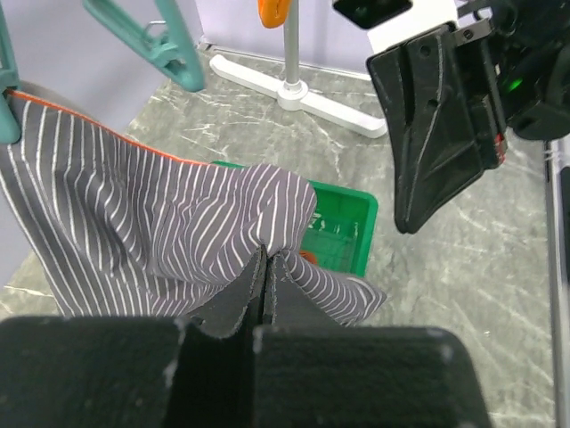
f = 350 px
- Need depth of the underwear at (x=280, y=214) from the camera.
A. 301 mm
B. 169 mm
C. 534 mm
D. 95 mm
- B
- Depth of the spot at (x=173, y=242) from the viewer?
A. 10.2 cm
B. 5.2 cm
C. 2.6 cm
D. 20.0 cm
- D
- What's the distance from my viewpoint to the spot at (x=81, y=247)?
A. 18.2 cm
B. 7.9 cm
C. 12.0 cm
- A
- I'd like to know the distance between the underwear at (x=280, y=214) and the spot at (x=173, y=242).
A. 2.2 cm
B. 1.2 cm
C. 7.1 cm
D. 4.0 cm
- C
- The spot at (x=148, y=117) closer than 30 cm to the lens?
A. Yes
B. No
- B
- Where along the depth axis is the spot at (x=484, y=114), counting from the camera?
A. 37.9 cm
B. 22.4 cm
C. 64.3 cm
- B
